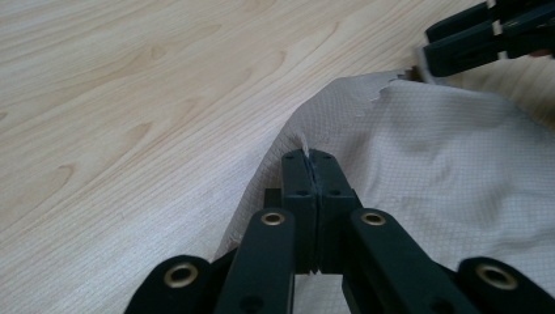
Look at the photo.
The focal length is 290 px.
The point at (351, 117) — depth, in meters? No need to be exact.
0.19
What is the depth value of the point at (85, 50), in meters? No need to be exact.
0.22
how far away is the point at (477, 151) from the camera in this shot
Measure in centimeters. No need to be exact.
19
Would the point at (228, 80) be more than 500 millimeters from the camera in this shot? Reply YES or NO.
NO
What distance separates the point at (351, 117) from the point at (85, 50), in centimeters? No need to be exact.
21
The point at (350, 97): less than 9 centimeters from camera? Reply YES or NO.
NO
